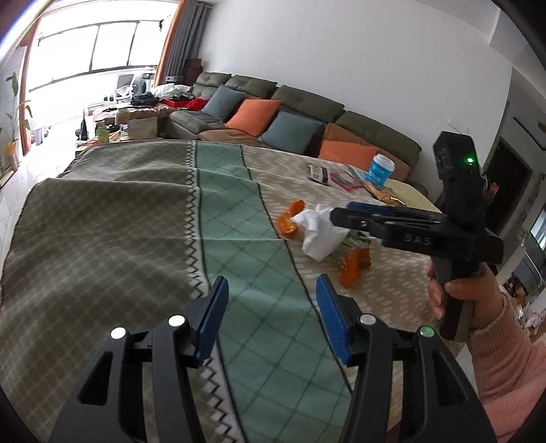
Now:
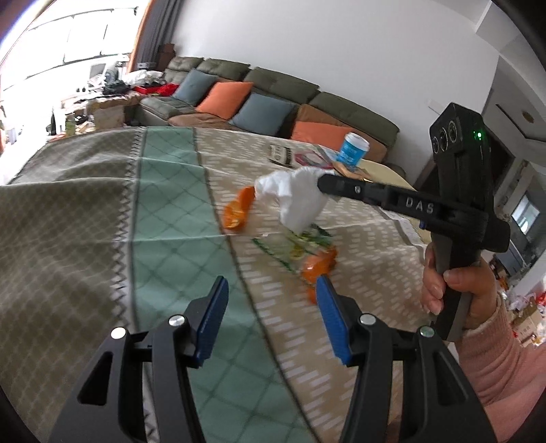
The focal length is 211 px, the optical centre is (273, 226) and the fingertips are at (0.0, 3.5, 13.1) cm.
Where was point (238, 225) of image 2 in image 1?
[293, 231]
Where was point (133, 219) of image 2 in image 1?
[199, 221]
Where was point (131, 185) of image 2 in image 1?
[195, 192]
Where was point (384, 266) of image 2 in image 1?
[408, 272]
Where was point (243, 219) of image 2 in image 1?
[297, 227]
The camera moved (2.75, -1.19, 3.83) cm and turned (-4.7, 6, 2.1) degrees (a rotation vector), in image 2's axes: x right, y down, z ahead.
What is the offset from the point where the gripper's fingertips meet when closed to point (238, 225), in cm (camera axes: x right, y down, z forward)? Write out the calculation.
Same point in image 1: (293, 231)
Lens distortion: small
Without the rotation = (293, 231) rotated by (4.7, -6, -2.1) degrees = (271, 213)
Parallax in x = 271 - 238 = 33 px
Pixels from centre = 271 - 273 = -2 px
Depth = (focal length × move right - pixels from centre × move ahead) / parallax = (211 × 2.75 - (-2) × 3.83) / 33 = (580.25 - (-7.66)) / 33 = 587.91 / 33 = 17.8 cm
Right of the camera = (x - centre x) × depth / focal length = (238 - 273) × 17.8 / 211 = -3.0 cm
Down from the camera = (y - centre y) × depth / focal length = (225 - 226) × 17.8 / 211 = -0.1 cm
Offset = (right, down, depth) - fingertips = (-3.0, -0.1, 17.8) - (0.0, 3.5, 13.1) = (-3.0, -3.6, 4.7) cm
Would the fingertips close on that exact spot? no
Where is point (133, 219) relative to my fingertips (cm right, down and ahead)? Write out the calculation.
Same point in image 1: (199, 221)
Lens distortion: too large to triangulate
Depth ≈ 15.8 cm
Right of the camera ≈ -12.5 cm
Down from the camera ≈ -0.6 cm
Offset = (right, down, depth) - fingertips = (-12.5, -0.6, 15.8) - (0.0, 3.5, 13.1) = (-12.5, -4.1, 2.7) cm
Would the fingertips close on that exact spot? no
